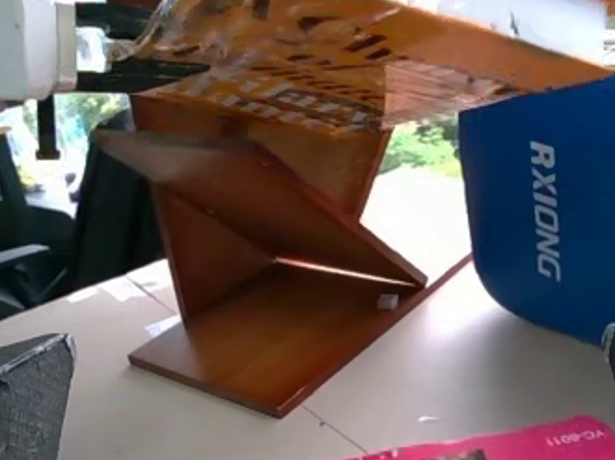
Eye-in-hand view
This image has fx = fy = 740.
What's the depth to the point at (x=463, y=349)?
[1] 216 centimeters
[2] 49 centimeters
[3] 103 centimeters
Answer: 2
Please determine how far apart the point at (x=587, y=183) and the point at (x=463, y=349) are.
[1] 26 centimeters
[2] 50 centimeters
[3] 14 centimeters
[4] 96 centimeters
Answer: 3
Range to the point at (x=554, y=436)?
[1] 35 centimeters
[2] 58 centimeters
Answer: 1
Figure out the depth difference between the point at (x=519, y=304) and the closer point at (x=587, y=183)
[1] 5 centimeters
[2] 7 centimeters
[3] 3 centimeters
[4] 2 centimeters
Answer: 2
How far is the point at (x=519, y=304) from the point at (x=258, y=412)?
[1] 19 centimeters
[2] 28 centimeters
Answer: 1
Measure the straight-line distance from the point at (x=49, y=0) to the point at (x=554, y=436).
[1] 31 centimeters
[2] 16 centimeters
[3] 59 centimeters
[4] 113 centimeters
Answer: 1
